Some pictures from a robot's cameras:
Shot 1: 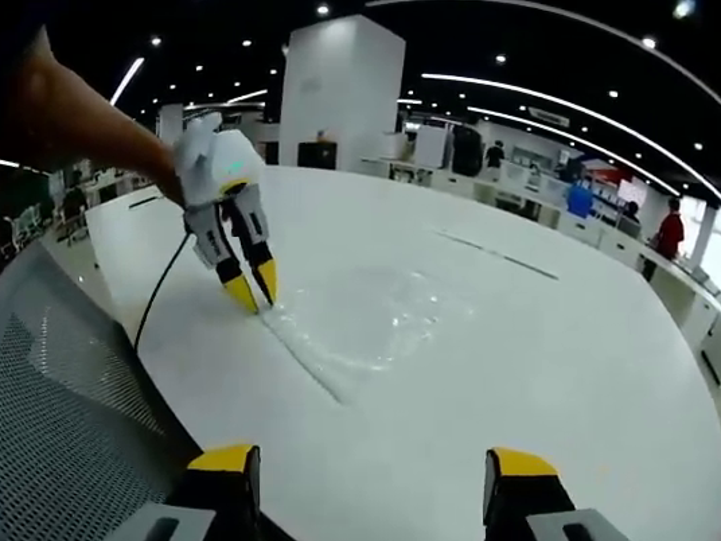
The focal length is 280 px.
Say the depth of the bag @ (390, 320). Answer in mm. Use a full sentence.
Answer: Seen from the camera, the bag @ (390, 320) lies at a depth of 303mm.
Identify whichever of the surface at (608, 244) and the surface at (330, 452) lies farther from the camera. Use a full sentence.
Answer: For the surface at (608, 244) versus the surface at (330, 452), the deeper object is the surface at (608, 244).
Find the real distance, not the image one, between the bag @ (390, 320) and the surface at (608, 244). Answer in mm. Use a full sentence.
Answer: The estimated distance from the surface at (608, 244) to the bag @ (390, 320) is 2315mm.
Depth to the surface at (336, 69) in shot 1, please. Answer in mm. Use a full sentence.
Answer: The camera is separated from the surface at (336, 69) in shot 1 by 2200mm.
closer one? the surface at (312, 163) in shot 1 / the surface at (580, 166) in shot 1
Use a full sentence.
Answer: Of the surface at (312, 163) in shot 1 and the surface at (580, 166) in shot 1, the one in front from the camera's view is the surface at (312, 163) in shot 1.
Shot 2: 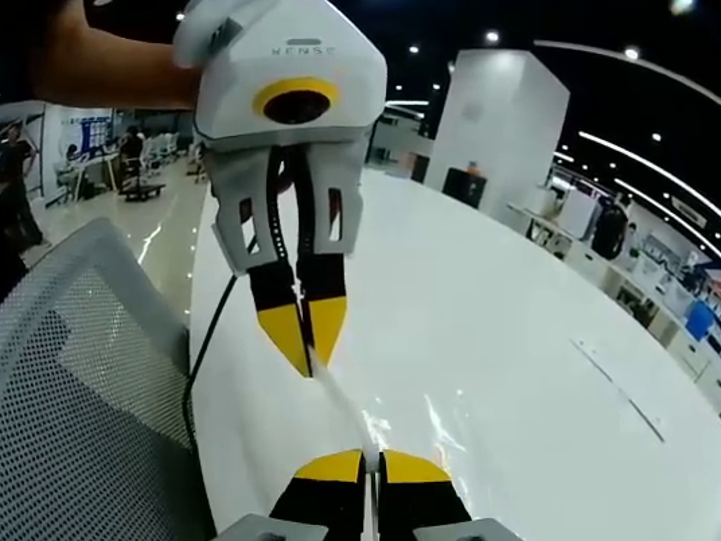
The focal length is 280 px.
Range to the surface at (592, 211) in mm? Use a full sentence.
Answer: The picture puts the surface at (592, 211) at a depth of 1590mm.
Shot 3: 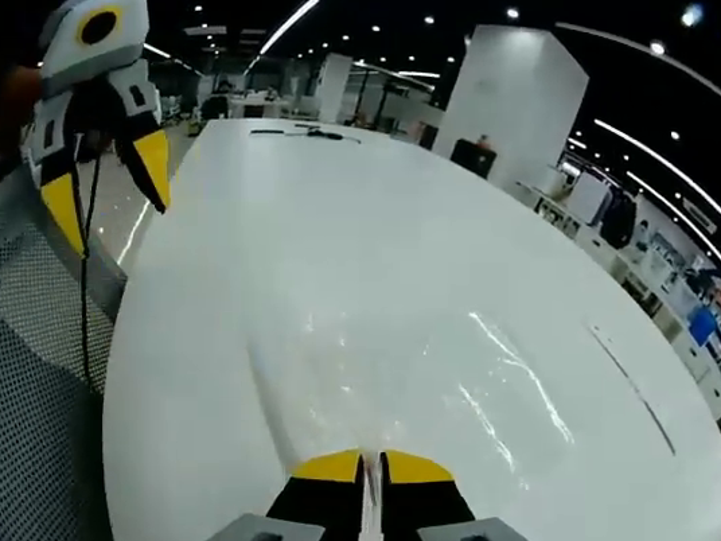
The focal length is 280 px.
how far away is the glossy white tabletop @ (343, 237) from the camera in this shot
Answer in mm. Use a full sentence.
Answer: In camera coordinates, the glossy white tabletop @ (343, 237) has a depth of 350mm.
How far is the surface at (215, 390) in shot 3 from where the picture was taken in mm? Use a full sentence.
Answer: The camera sees the surface at (215, 390) in shot 3 at a depth of 150mm.
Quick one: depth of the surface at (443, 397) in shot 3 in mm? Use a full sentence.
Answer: From the lens, the surface at (443, 397) in shot 3 is about 189mm away.
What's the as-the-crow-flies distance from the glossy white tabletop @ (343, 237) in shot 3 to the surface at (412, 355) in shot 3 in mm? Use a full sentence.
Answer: The real-world distance between the glossy white tabletop @ (343, 237) in shot 3 and the surface at (412, 355) in shot 3 is approximately 183mm.
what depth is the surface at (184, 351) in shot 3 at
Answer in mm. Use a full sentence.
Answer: Seen from the camera, the surface at (184, 351) in shot 3 lies at a depth of 166mm.
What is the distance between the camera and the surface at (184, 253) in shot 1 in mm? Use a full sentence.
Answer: In camera coordinates, the surface at (184, 253) in shot 1 has a depth of 423mm.
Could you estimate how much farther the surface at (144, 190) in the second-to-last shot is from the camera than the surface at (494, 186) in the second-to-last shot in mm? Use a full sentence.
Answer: The surface at (144, 190) in the second-to-last shot is more remote from the camera than the surface at (494, 186) in the second-to-last shot by 1005mm.
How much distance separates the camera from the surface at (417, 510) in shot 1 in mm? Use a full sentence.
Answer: The depth at the surface at (417, 510) in shot 1 is 123mm.
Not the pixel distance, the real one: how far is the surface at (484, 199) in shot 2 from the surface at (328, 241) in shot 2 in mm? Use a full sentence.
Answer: Between the surface at (484, 199) in shot 2 and the surface at (328, 241) in shot 2, the distance is 2494mm.
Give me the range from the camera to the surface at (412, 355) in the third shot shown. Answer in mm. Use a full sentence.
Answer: The surface at (412, 355) in the third shot shown has a depth from the camera of 217mm.
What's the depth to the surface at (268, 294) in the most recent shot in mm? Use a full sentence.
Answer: The camera's distance to the surface at (268, 294) in the most recent shot comes out to 235mm.
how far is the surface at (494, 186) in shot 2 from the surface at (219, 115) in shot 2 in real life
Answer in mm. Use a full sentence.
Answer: The straight-line distance between the surface at (219, 115) in shot 2 and the surface at (494, 186) in shot 2 is 2584mm.
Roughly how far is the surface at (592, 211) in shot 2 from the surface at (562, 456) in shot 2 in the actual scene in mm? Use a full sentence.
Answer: The distance from the surface at (592, 211) in shot 2 to the surface at (562, 456) in shot 2 is 2176mm.
